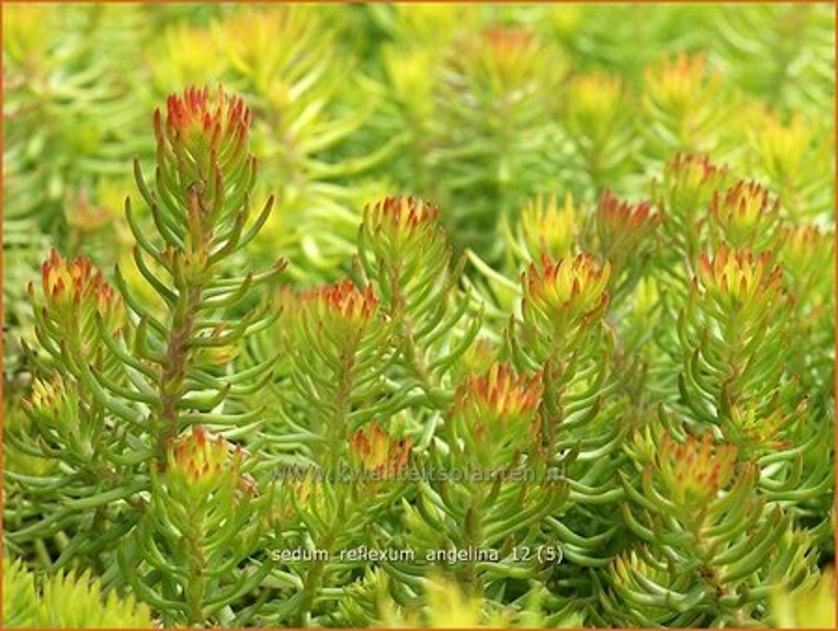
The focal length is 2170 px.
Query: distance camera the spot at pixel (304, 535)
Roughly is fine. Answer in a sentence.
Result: The camera is 452 millimetres from the spot at pixel (304, 535).
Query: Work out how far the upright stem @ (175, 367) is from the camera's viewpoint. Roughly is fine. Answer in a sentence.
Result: Its depth is about 445 millimetres.
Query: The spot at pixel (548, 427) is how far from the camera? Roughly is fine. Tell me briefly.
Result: Around 457 millimetres.
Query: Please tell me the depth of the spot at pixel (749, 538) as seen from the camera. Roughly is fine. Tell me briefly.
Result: About 432 millimetres.
